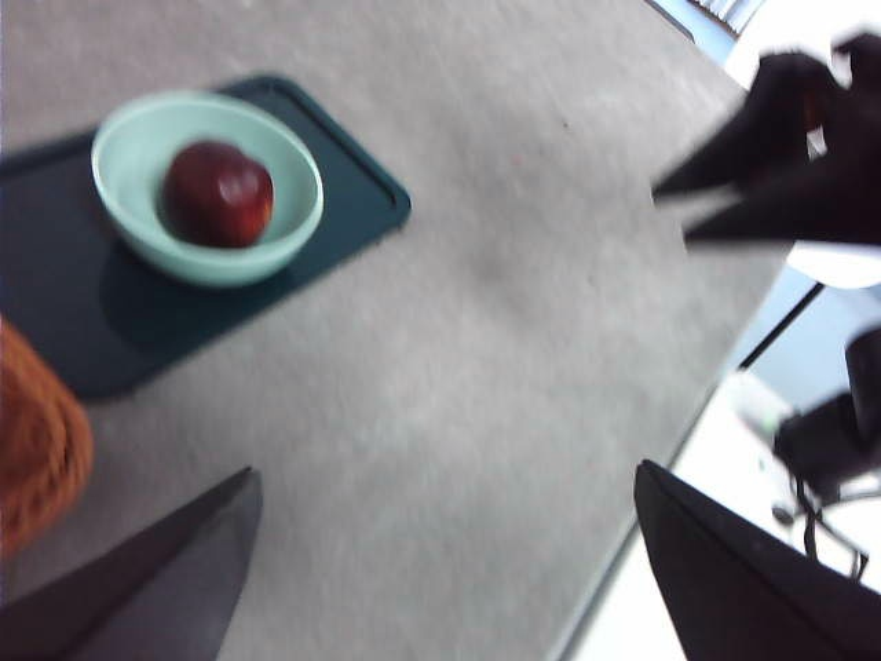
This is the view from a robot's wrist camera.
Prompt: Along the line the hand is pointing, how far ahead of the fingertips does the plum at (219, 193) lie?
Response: 25.1 cm.

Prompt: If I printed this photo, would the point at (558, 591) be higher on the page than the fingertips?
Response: No.

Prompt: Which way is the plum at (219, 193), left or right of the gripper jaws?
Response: Left.

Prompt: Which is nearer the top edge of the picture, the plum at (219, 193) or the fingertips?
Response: The plum at (219, 193).

